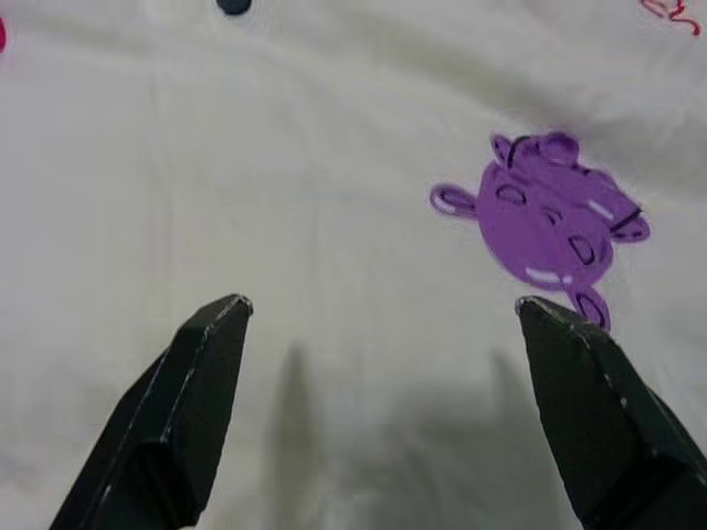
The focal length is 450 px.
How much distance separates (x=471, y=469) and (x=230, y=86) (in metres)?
0.193

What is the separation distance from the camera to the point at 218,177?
0.182m

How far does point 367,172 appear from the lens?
19.5 centimetres

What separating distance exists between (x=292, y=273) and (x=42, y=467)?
10.4 cm

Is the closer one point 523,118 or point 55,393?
point 55,393

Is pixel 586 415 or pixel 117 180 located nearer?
pixel 586 415

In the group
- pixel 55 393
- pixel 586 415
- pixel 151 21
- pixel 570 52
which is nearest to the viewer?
pixel 586 415

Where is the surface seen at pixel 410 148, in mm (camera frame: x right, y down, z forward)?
(25, -53, 207)

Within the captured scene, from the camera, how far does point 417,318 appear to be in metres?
0.176

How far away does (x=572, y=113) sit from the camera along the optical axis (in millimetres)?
240

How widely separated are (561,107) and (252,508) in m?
0.240

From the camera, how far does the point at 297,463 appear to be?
0.509 ft

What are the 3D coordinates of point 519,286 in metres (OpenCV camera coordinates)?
(0.068, 0.010, 0.186)

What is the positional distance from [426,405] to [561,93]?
0.621 ft

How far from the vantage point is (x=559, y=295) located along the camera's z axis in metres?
0.185

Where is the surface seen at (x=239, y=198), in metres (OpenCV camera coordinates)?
(-0.047, -0.026, 0.179)

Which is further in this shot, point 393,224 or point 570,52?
point 570,52

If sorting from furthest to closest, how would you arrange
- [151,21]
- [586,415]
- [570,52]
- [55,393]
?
[570,52] > [151,21] > [55,393] > [586,415]

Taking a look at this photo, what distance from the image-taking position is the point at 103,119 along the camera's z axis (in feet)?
0.616

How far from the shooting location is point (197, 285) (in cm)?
16.9

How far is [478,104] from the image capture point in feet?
0.761

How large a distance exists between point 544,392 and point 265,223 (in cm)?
11.9

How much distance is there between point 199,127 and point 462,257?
0.412 feet
